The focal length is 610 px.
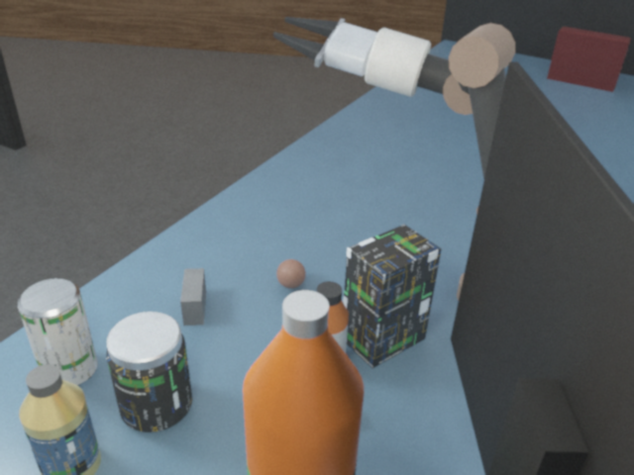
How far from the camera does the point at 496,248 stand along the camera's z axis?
1.738 feet

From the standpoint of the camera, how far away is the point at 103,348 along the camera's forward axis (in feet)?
2.582

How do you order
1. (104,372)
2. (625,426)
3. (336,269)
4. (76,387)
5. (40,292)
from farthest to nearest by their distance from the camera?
(336,269) > (104,372) > (40,292) > (76,387) > (625,426)

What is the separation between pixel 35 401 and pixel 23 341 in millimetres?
253

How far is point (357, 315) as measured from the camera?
2.492 ft

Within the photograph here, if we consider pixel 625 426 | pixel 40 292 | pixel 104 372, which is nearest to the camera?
pixel 625 426

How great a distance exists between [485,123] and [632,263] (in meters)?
0.450

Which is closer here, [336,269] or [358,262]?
[358,262]

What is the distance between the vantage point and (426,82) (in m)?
0.804

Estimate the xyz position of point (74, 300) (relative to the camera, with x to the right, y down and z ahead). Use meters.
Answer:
(-0.271, 0.070, 0.683)

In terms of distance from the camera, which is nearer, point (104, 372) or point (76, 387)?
point (76, 387)

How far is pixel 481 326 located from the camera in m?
0.568

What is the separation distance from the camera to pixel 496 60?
2.231ft

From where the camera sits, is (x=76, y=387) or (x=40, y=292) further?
(x=40, y=292)

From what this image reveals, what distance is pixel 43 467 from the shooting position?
60.6 centimetres

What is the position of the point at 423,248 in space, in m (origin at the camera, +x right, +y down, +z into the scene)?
(0.127, 0.014, 0.731)

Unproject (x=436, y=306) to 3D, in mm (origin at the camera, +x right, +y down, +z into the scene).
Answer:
(171, 99, 875)

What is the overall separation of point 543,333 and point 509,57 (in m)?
0.407

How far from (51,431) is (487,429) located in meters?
0.403

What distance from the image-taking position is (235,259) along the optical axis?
37.47 inches

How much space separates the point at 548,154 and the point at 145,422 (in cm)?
49.8

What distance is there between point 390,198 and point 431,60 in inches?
14.17

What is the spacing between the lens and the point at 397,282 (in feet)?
2.331
